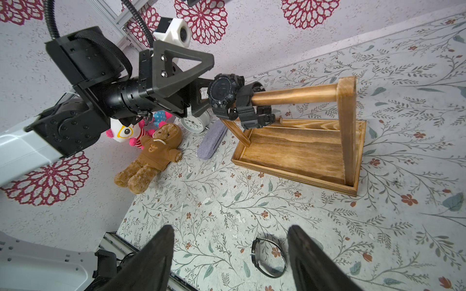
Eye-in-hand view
The TCP must translate sideways to align with the stand @ <300, 153>, by 0.17 metres right.
Only counting the approach direction, the stand @ <300, 153> is forward of the fingertip plane by 0.30 metres.
